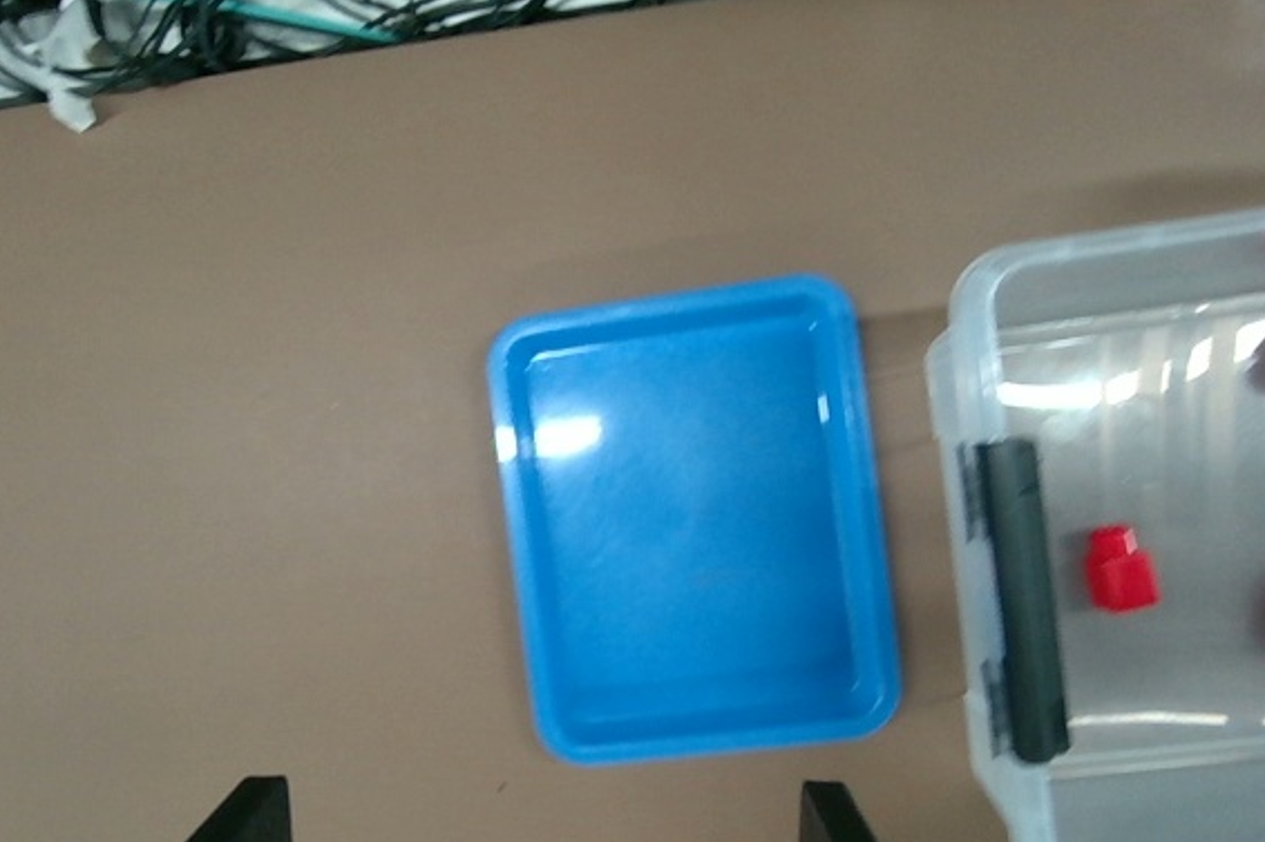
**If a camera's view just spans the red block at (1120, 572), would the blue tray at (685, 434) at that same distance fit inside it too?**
No

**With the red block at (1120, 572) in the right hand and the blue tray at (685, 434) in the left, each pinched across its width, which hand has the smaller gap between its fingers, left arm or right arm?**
Right arm

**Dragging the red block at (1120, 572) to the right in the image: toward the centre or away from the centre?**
Away from the centre

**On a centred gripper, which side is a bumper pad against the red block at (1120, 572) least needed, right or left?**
Left

